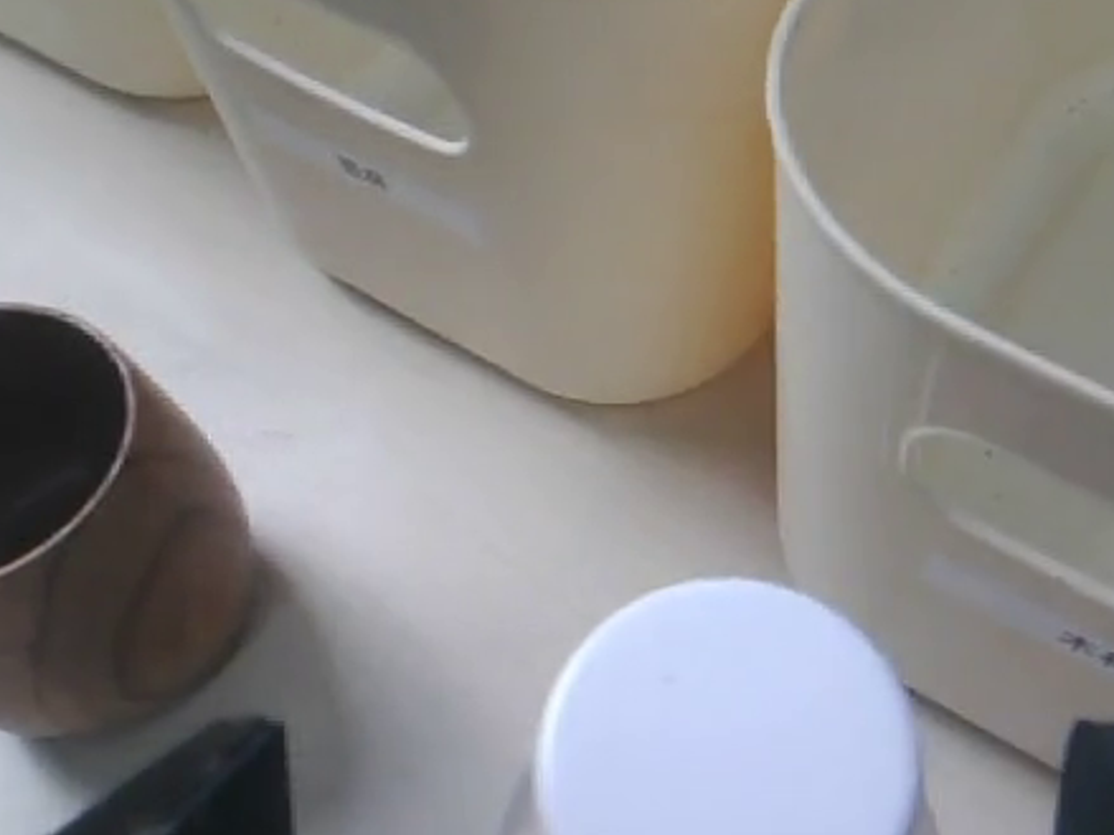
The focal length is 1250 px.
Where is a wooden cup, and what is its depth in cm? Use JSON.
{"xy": [67, 557], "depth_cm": 22.9}
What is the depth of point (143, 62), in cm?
37.6
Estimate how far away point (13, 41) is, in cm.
41.6
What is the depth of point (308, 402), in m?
0.34
